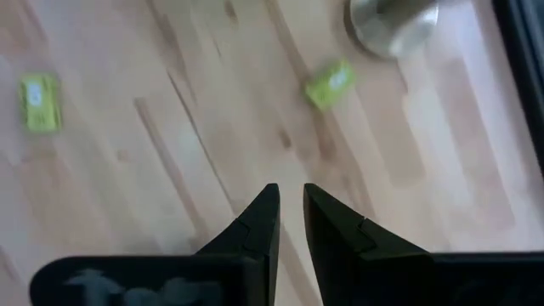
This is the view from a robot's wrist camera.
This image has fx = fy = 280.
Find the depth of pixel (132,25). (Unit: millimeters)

about 272 mm

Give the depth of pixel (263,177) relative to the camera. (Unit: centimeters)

about 30.2 cm

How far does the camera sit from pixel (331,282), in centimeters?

about 7.5 cm

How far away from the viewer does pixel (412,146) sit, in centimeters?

about 31.8 cm

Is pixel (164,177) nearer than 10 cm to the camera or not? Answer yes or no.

no

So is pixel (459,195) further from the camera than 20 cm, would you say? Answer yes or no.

yes

